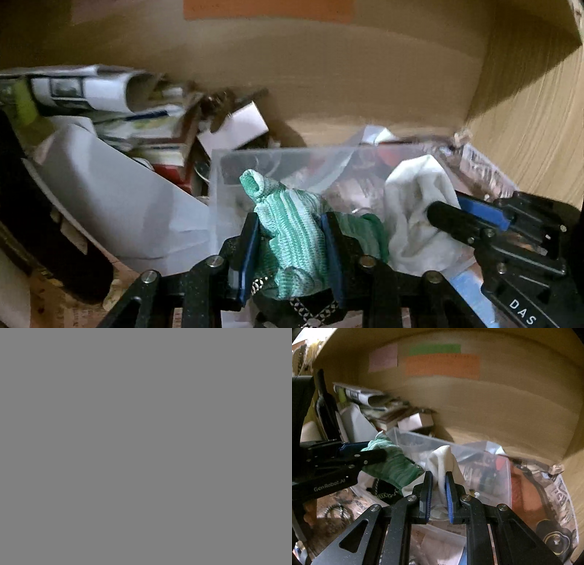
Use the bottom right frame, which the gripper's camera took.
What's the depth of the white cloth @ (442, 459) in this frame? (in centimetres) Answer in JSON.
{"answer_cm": 11.6}
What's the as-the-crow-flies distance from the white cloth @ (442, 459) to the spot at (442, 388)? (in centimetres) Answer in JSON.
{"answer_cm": 22.9}
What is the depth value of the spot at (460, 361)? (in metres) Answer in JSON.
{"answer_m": 0.222}
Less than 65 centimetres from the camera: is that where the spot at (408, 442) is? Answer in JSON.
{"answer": true}
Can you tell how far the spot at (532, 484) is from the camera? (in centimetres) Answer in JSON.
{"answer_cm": 22.0}
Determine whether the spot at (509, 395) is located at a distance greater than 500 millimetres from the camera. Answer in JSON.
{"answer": false}
